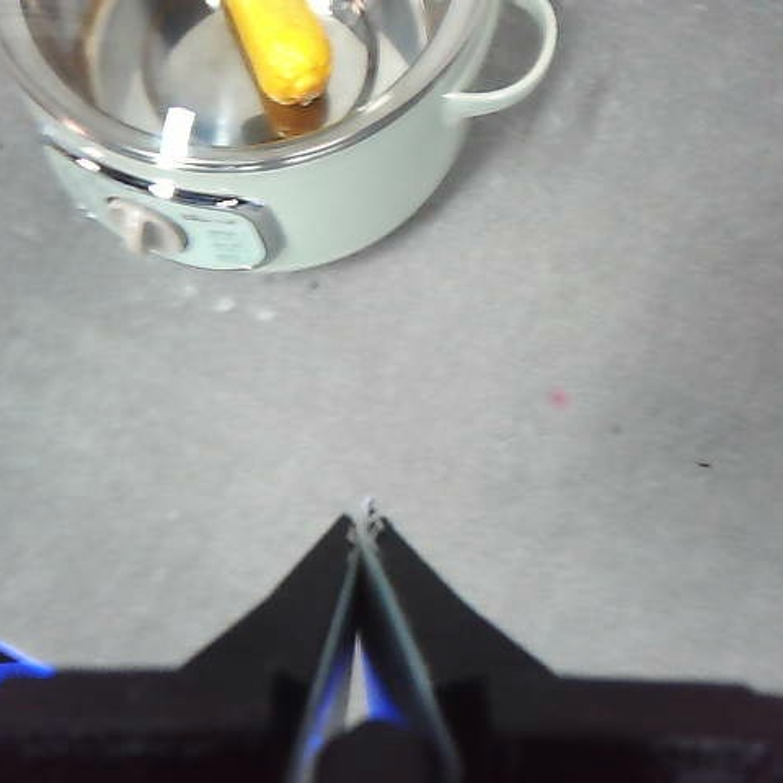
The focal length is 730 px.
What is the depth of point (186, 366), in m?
0.426
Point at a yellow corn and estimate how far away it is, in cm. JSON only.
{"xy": [278, 43], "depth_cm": 36.2}
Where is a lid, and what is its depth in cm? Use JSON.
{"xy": [97, 84], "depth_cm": 39.8}
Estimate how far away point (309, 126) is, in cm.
40.8
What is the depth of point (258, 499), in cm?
41.2
